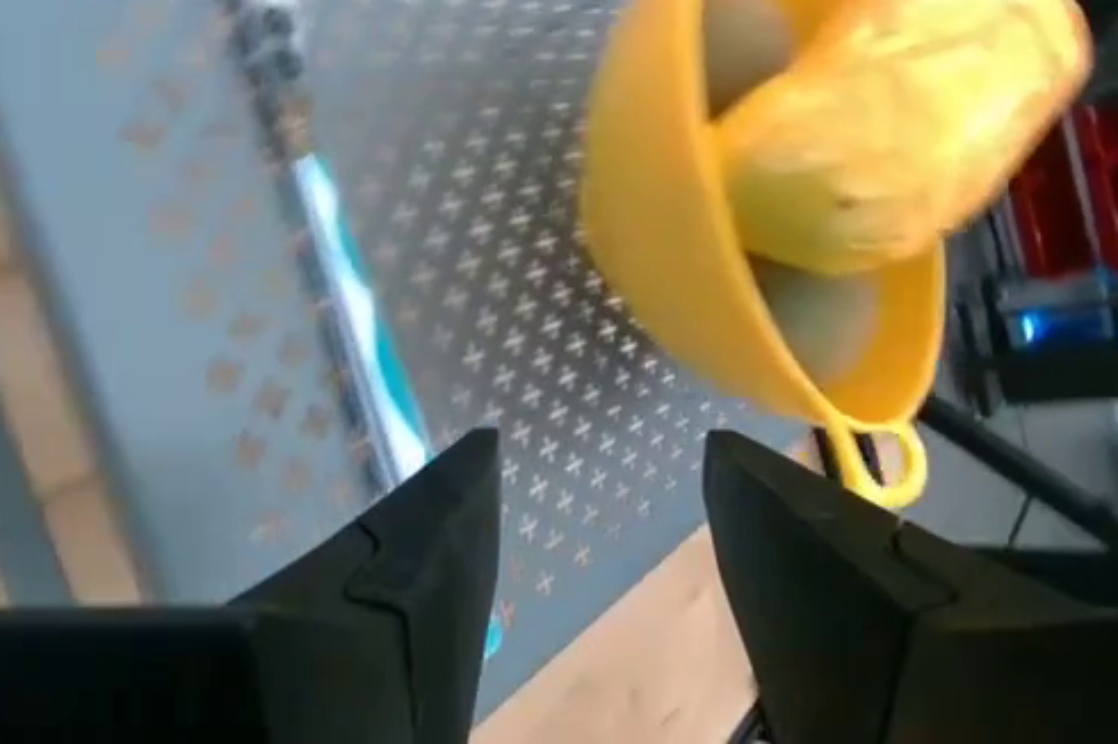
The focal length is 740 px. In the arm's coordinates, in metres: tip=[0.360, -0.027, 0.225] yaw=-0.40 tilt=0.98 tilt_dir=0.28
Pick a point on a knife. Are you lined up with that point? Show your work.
Knife: at (338, 268)
Where the gripper would land, going straight down: (324, 476)
Offset right in the image ~ 0.000 m
Offset up in the image ~ 0.046 m
Image right, in the arm's axes = (cos(yaw), sin(yaw)) = (cos(-0.40), sin(-0.40)) = (0.921, -0.389)
Image up, in the arm's axes = (-sin(yaw), cos(yaw)) = (0.389, 0.921)
Move = offset right * image right + offset up * image up = 0.000 * (0.921, -0.389) + 0.046 * (0.389, 0.921) = (0.018, 0.042) m
Goal = tip + move = (0.360, -0.027) + (0.018, 0.042) = (0.378, 0.015) m
Length of the move = sqrt(0.018**2 + 0.042**2) = 0.046 m
Lined up (within 0.02 m)? 0.046 >= 0.02, so no
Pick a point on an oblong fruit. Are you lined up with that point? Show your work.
Oblong fruit: at (900, 108)
Where the gripper would land, going straight down: (324, 476)
Offset right in the image ~ 0.057 m
Offset up in the image ~ 0.071 m
Image right, in the arm's axes = (cos(yaw), sin(yaw)) = (cos(-0.40), sin(-0.40)) = (0.921, -0.389)
Image up, in the arm's axes = (-sin(yaw), cos(yaw)) = (0.389, 0.921)
Move = offset right * image right + offset up * image up = 0.057 * (0.921, -0.389) + 0.071 * (0.389, 0.921) = (0.080, 0.043) m
Goal = tip + move = (0.360, -0.027) + (0.080, 0.043) = (0.440, 0.016) m
Length of the move = sqrt(0.080**2 + 0.043**2) = 0.091 m
Lined up (within 0.02 m)? 0.091 >= 0.02, so no
